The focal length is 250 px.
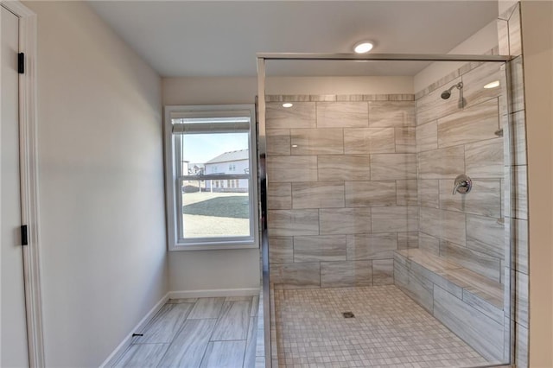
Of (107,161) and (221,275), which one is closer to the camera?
(107,161)

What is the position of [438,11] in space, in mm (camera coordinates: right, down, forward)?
(1113, -1184, 1692)

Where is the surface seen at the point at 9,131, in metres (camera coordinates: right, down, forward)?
(-1.20, -0.24, 1.11)

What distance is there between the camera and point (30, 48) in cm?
119

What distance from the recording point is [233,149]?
275cm

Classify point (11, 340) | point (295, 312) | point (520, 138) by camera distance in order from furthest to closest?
point (295, 312) > point (520, 138) > point (11, 340)

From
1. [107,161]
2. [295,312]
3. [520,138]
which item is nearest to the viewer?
[520,138]

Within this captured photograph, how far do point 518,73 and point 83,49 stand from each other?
2.52 meters

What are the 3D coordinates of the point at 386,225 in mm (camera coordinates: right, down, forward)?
(1153, 429, 2578)

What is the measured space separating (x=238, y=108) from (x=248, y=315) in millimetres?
2108

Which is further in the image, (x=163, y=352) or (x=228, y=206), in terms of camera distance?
(x=228, y=206)

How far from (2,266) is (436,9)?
2.81 metres

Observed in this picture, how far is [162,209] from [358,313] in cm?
214

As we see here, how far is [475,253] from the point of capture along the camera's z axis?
1963mm

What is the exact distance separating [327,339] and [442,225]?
1511 millimetres

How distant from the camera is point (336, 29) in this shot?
1.88 meters

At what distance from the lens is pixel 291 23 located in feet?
5.92

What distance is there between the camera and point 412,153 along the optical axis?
2564 millimetres

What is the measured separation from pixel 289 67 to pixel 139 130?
1.48m

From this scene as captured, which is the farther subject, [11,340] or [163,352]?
[163,352]

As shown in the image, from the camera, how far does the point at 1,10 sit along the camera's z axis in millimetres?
1087

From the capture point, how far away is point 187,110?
266 cm

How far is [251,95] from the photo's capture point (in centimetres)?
270
